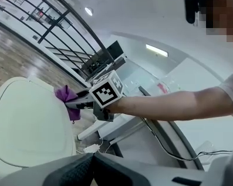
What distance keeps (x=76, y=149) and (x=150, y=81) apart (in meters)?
3.932

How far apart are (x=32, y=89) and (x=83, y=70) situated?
332.8 cm

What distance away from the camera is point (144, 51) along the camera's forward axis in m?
4.108

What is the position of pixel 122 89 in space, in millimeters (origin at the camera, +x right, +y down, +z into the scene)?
(17, -11, 266)

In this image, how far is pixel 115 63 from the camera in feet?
7.744

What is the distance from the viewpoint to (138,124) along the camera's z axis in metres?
1.253

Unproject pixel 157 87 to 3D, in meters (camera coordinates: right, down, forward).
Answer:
(0.533, -0.083, 1.199)

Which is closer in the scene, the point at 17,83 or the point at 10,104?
the point at 10,104

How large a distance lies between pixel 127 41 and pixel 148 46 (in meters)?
1.370

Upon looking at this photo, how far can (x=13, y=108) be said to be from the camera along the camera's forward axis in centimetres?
9.4

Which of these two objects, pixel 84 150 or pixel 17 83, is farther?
pixel 84 150

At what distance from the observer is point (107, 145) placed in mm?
1134

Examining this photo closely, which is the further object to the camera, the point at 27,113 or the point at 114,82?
the point at 114,82

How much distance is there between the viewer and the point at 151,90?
1.216 m

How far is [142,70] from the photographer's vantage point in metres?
4.392

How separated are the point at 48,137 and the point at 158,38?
272.3cm

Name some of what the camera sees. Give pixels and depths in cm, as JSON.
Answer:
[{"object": "cloth", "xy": [68, 99], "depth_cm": 27.0}, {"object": "bin", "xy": [25, 133], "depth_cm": 8.9}]

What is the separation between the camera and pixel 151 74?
415.1 centimetres
